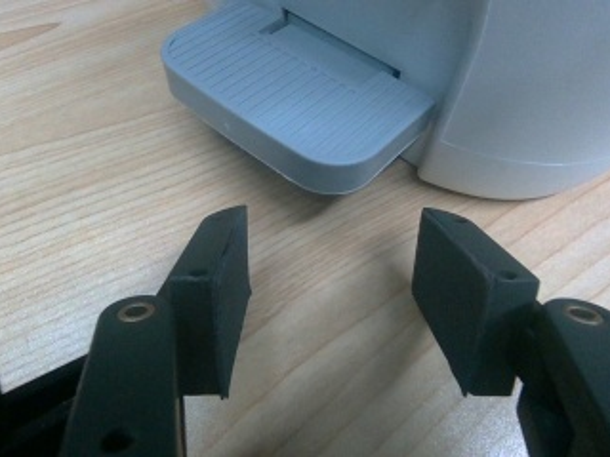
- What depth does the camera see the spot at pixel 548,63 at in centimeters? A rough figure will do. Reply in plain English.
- Looking through the camera, the spot at pixel 548,63 is about 8 cm away.
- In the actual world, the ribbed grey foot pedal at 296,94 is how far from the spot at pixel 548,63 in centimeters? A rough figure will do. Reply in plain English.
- Taking depth into account, the ribbed grey foot pedal at 296,94 and the spot at pixel 548,63 are 5 cm apart.
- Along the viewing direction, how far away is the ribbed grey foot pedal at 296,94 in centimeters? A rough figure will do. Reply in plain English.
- The distance between the lens and the ribbed grey foot pedal at 296,94 is 10 cm.
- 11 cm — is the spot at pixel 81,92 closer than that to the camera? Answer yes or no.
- no
